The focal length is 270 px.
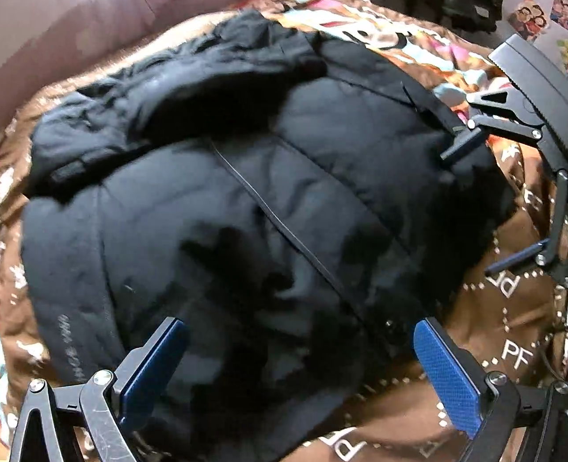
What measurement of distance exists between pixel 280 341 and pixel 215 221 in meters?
0.094

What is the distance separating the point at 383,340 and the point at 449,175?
5.96 inches

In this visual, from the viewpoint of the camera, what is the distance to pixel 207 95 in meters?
0.255

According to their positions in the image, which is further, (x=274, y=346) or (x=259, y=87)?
(x=259, y=87)

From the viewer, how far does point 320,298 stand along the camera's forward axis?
0.583 feet

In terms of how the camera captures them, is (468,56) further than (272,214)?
Yes

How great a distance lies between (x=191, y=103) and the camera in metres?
0.253

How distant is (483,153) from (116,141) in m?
0.392

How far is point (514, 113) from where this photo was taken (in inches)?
5.77

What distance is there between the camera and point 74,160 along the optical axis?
0.715 feet

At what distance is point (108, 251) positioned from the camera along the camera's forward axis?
166mm

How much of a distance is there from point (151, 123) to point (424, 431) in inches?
14.80

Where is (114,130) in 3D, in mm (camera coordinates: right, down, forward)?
(-202, -119, 257)

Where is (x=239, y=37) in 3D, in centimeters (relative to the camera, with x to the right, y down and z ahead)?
(-8.4, -34.4, 38.8)

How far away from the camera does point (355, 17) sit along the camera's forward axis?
2.430ft

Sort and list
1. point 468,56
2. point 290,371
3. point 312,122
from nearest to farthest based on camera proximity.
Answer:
point 290,371 < point 312,122 < point 468,56

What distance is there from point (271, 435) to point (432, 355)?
0.402 ft

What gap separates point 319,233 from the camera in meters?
0.190

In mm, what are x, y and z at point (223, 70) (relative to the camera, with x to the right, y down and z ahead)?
(-70, -180, 260)

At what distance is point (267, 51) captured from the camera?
1.103 feet

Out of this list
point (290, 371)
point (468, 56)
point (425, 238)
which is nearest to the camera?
point (290, 371)

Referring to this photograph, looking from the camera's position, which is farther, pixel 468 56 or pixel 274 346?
pixel 468 56

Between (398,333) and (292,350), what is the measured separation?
0.082 m
